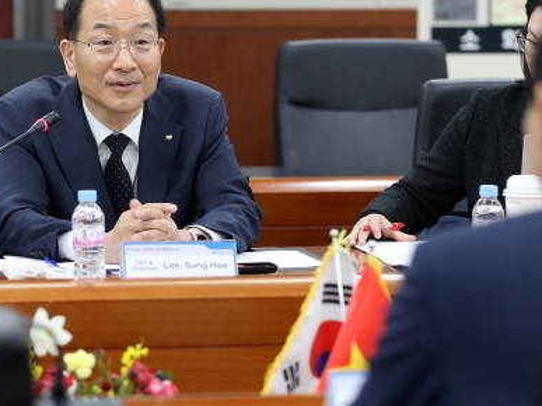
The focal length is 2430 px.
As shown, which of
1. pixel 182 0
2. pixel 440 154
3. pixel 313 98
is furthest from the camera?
pixel 182 0

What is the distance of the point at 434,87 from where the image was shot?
20.3 ft

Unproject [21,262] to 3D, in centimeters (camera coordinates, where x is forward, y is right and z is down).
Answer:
(470, -48, 12)

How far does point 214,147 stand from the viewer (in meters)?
5.68

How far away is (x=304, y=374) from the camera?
303 cm

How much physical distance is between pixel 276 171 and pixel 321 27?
3570 millimetres

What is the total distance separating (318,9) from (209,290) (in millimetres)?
6750

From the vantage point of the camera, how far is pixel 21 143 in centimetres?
541

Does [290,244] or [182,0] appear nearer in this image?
[290,244]

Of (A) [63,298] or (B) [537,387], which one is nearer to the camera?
(B) [537,387]

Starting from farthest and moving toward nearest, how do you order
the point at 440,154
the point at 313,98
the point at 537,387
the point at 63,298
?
the point at 313,98 > the point at 440,154 > the point at 63,298 > the point at 537,387

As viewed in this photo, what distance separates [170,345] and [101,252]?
0.52 meters

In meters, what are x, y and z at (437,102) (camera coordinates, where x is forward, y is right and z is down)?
(6.16, 0.42, -0.25)

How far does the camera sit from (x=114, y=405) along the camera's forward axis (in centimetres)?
272

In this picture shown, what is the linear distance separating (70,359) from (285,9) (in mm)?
7736

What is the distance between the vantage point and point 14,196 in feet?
16.9

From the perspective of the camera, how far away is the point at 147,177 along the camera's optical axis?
5.49 metres

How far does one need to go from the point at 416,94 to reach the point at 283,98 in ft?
1.48

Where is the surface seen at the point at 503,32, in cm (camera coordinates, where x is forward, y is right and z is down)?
(1098, 105, -77)

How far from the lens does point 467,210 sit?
587 cm

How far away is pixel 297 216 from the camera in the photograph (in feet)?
21.3

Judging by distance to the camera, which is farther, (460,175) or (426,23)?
(426,23)

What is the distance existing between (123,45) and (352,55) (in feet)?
8.47
